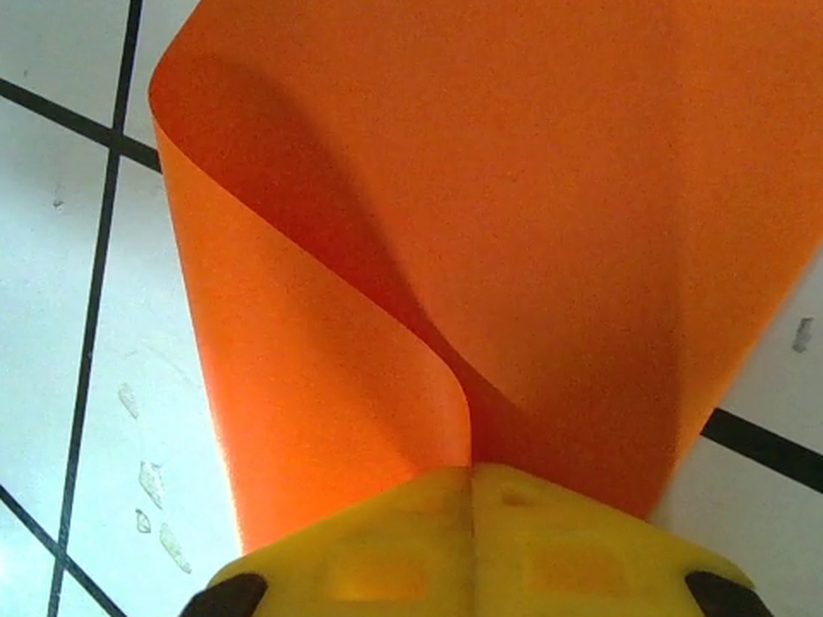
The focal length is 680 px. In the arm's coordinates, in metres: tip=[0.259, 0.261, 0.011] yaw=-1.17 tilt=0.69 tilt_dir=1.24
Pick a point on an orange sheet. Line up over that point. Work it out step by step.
Orange sheet: at (522, 108)
Where the gripper would land: (479, 496)
Offset right in the image: about 0.008 m
Offset up in the image: about 0.053 m
Image right, in the arm's axes = (cos(yaw), sin(yaw)) = (cos(-1.17), sin(-1.17)) = (0.390, -0.921)
Image up, in the arm's axes = (-sin(yaw), cos(yaw)) = (0.921, 0.390)
Move = offset right * image right + offset up * image up = 0.008 * (0.390, -0.921) + 0.053 * (0.921, 0.390) = (0.052, 0.013) m
Goal = tip + move = (0.259, 0.261) + (0.052, 0.013) = (0.311, 0.274) m
Distance to move = sqrt(0.052^2 + 0.013^2) = 0.054 m
Already lined up (within 0.02 m)? 0.054 >= 0.02, so no
